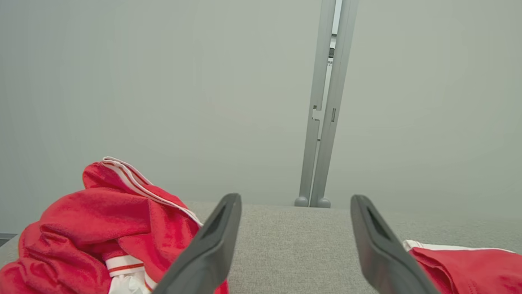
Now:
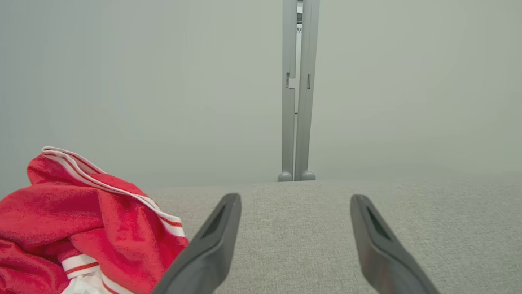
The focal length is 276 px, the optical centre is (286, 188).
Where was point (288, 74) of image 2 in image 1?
[315, 106]
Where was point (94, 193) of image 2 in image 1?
[145, 201]
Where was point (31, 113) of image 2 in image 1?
[75, 119]
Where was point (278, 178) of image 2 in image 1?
[295, 202]
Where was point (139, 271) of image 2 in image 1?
hidden
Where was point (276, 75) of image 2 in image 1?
[303, 106]
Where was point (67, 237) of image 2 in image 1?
[115, 238]
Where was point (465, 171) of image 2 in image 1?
[478, 213]
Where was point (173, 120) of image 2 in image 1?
[203, 138]
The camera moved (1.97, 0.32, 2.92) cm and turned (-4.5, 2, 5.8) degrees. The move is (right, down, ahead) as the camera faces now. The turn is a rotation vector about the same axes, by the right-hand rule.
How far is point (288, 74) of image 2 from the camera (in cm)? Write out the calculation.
In image 1: (315, 106)
Lens distortion: small
With the camera's turn undone = (315, 106) rotated by (4.5, -2, -5.8) degrees = (296, 80)
Disparity in x = 296 - 288 = 8 px, too small to triangulate
Depth by eye ≈ 67.0 cm
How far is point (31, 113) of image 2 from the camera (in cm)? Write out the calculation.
In image 1: (75, 119)
Lens distortion: too large to triangulate
Depth by eye ≈ 62.2 cm
